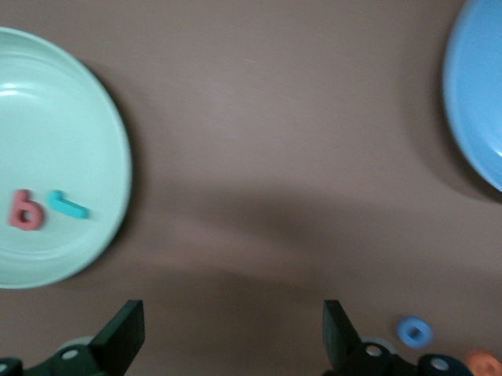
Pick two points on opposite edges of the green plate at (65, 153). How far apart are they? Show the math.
Actual size ≈ 17.2 cm
Edges: (65, 52), (65, 277)
Apparent size = 277 - 52 = 225 px
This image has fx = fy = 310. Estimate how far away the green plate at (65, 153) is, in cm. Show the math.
Depth = focal length · actual size / apparent size = 310 · 17.2 / 225 = 23.7 cm
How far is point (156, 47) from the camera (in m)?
0.241
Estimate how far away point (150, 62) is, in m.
0.242
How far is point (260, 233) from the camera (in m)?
0.258
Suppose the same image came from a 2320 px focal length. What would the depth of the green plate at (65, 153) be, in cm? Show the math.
Depth = focal length · actual size / apparent size = 2320 · 17.2 / 225 = 177.4 cm
